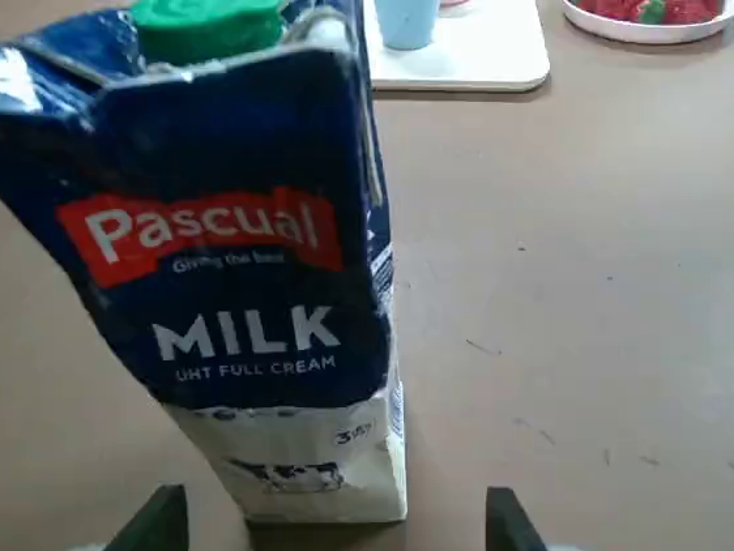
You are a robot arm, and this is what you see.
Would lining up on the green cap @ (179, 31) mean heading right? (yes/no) no
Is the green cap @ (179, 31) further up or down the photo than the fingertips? up
